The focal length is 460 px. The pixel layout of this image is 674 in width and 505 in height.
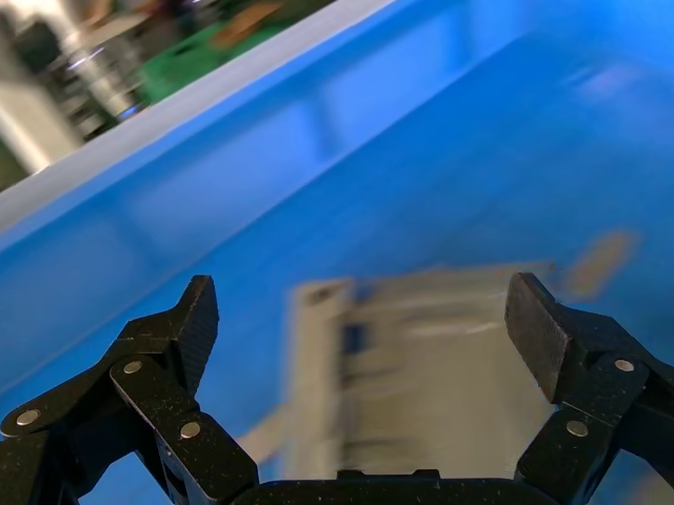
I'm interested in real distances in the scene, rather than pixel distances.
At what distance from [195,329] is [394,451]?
0.279 feet

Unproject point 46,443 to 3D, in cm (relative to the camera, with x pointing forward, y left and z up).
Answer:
(8.5, 5.5, -3.6)

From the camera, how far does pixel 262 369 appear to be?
0.625 ft

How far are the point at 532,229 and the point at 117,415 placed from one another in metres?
0.177

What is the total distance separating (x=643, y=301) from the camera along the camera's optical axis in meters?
0.178

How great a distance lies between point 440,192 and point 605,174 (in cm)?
7.5

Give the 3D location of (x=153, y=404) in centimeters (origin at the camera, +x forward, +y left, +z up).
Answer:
(9.4, 3.8, -3.2)

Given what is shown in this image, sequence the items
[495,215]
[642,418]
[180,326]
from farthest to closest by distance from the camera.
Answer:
1. [495,215]
2. [180,326]
3. [642,418]

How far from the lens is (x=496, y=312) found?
0.186 m

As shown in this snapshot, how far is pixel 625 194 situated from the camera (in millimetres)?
206

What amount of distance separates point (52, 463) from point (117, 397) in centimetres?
2.0

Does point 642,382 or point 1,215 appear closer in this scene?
point 642,382

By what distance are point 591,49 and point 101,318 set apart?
0.294 meters

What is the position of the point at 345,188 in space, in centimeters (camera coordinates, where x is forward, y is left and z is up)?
(23.6, -0.4, 3.3)

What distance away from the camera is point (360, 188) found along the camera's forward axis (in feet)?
0.770

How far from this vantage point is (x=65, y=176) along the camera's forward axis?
250mm

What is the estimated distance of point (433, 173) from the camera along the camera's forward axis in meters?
0.232

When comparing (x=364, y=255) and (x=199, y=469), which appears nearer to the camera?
(x=199, y=469)

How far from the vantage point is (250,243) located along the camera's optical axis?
0.228 metres

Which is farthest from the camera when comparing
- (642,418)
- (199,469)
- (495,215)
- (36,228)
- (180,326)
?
(495,215)

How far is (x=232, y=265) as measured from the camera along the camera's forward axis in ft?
0.730

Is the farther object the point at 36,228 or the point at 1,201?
the point at 1,201
